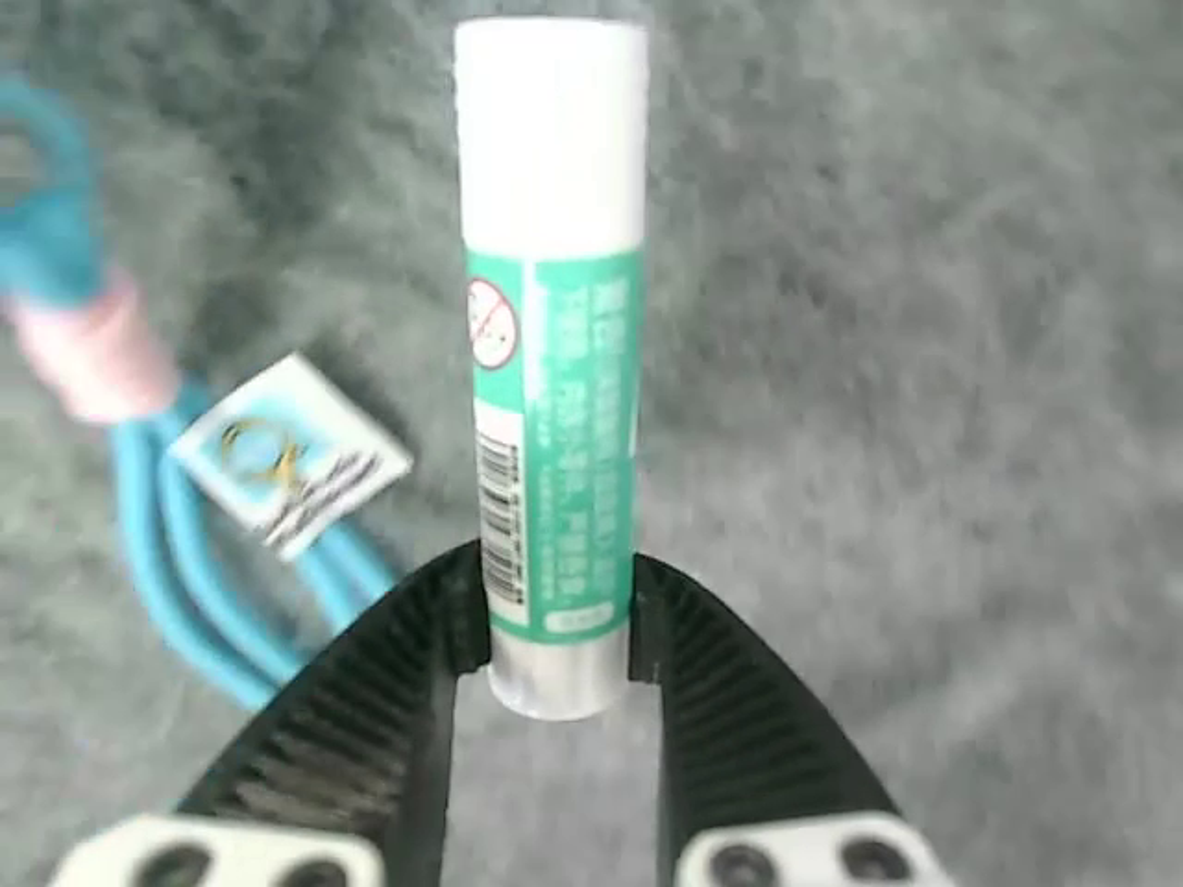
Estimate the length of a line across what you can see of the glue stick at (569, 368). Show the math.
Physical size ≈ 2.0 cm
Edges: (474, 368), (638, 368)
Size in the image = 638 − 474 = 164 px
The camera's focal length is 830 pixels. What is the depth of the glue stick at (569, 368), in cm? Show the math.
Distance from the camera = focal length × physical size / size in the image = 830 × 2.0 / 164 = 10.1 cm
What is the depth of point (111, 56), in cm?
12.7
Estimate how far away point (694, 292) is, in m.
0.142
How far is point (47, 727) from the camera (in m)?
0.183
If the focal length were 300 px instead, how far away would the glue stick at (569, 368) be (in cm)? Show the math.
Distance from the camera = focal length × physical size / size in the image = 300 × 2.0 / 164 = 3.7 cm
